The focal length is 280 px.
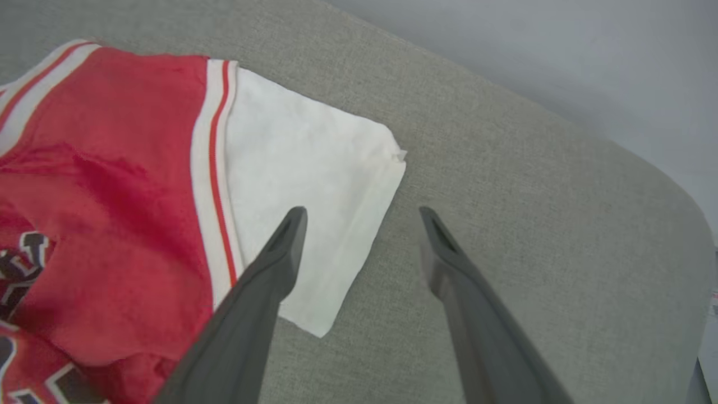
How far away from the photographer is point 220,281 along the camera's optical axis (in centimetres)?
16.1

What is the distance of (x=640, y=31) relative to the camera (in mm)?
234

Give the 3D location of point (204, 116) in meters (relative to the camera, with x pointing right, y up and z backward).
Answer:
(-0.098, 0.053, -0.172)

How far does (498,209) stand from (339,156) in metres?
0.128

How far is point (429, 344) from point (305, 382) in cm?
8.6

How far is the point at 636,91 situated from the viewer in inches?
11.54

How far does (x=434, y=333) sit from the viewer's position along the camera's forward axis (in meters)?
0.187

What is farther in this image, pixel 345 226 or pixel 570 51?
pixel 570 51

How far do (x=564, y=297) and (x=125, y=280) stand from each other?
11.87 inches

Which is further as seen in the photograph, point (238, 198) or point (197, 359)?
point (238, 198)

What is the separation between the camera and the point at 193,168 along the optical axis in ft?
0.547

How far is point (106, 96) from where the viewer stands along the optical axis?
157mm

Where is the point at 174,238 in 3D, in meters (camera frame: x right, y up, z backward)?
(-0.108, -0.023, -0.159)

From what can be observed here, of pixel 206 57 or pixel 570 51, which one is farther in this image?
pixel 570 51

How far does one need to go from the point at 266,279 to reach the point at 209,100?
15.1 cm

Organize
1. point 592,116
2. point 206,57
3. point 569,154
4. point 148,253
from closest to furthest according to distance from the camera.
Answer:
1. point 148,253
2. point 206,57
3. point 569,154
4. point 592,116

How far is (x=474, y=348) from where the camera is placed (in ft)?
0.207

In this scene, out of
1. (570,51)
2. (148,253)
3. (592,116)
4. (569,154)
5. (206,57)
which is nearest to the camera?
(148,253)

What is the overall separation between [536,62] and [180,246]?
0.400m

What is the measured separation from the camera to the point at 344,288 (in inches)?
7.02

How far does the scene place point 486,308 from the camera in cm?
6.9

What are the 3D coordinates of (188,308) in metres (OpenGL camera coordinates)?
(-0.097, -0.062, -0.154)

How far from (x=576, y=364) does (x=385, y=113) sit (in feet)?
0.821
